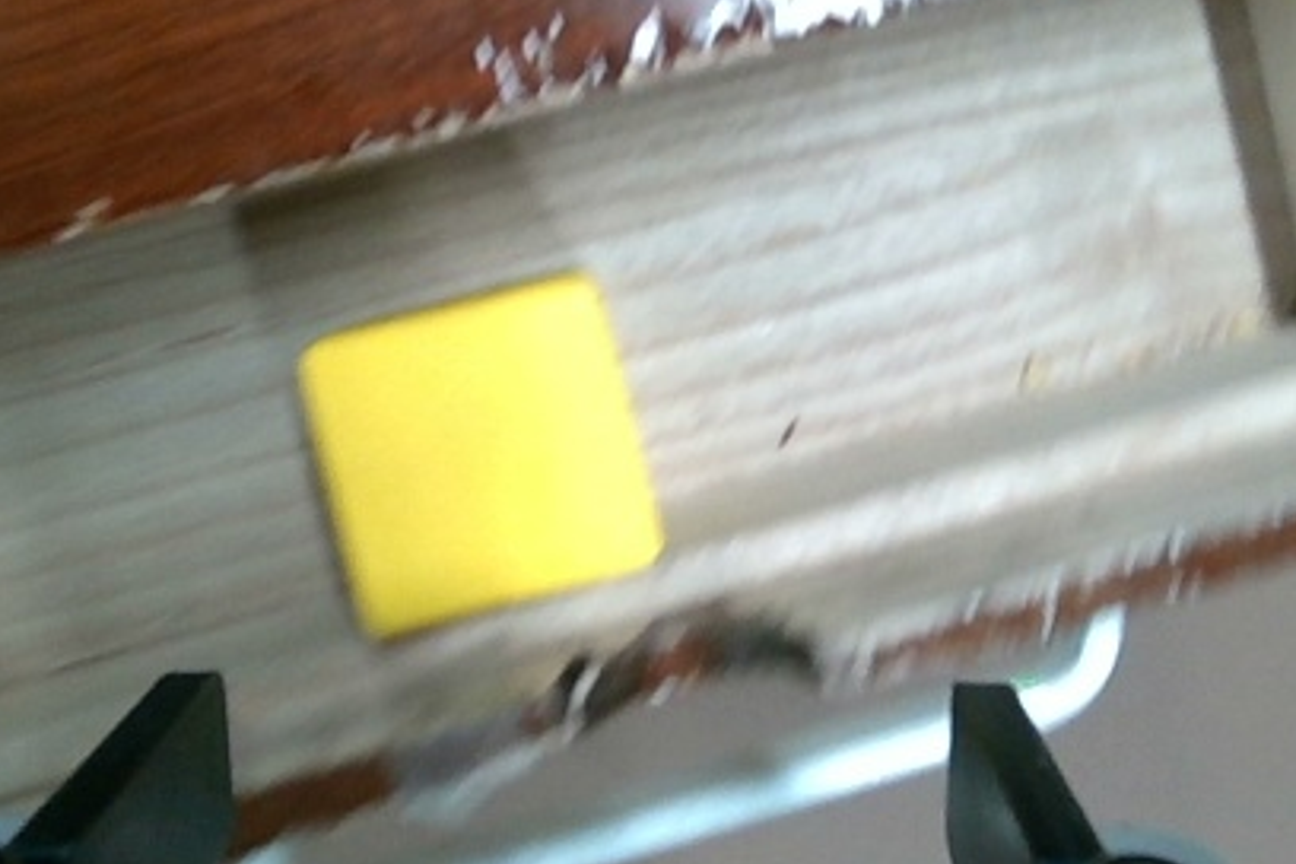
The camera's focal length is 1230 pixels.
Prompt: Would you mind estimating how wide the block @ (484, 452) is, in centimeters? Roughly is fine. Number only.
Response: 5

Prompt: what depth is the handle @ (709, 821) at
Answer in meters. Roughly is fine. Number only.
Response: 0.23

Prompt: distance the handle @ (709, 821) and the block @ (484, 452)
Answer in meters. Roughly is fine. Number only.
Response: 0.09

